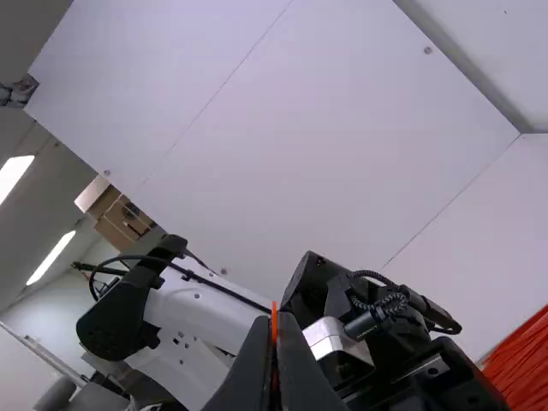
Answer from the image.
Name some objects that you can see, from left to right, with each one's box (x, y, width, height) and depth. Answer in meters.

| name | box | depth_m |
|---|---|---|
| fluorescent ceiling light | [0, 155, 34, 49] | 2.747 |
| fluorescent ceiling light | [27, 230, 48, 56] | 4.171 |
| cardboard box | [87, 185, 69, 67] | 2.737 |
| red string bundle | [484, 305, 64, 106] | 0.412 |

